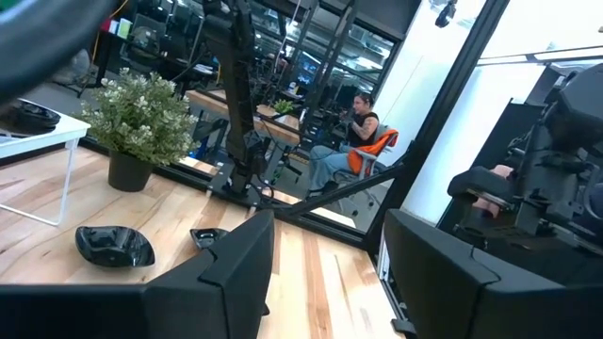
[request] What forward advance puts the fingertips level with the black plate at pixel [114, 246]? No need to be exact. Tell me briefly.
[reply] Roughly 25 cm.
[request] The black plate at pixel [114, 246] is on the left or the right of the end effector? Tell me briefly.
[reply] Looks like left.
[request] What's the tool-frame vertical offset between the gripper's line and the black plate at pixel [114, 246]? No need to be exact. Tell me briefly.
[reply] Jog 18 cm down.
